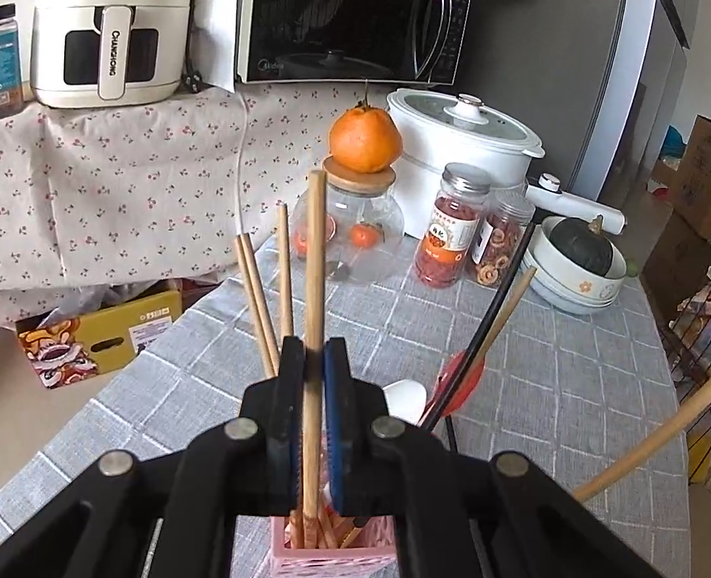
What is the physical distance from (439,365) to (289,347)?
313 mm

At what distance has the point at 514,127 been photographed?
54.3 cm

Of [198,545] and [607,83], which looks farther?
[607,83]

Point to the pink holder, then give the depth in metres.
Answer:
[330,552], 0.162 metres

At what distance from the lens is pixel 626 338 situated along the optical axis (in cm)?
48.7

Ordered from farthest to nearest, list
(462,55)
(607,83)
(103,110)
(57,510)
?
(462,55) > (607,83) > (103,110) > (57,510)

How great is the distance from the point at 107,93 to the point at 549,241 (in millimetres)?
593

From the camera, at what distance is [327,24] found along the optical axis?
1.597 feet

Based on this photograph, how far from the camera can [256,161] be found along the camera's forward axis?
1.985 ft

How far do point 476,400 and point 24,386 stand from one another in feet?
2.227

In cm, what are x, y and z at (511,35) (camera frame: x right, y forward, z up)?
(36.4, 71.3, 54.4)

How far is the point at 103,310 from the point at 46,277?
0.334 ft

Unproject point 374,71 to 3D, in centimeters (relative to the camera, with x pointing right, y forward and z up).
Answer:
(3.8, 59.9, 35.9)

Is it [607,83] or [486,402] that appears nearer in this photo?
[486,402]

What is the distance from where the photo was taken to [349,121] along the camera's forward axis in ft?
1.278

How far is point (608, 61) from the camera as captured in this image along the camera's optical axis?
1.924 feet

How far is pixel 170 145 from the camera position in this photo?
19.25 inches

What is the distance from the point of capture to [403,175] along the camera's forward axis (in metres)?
0.520
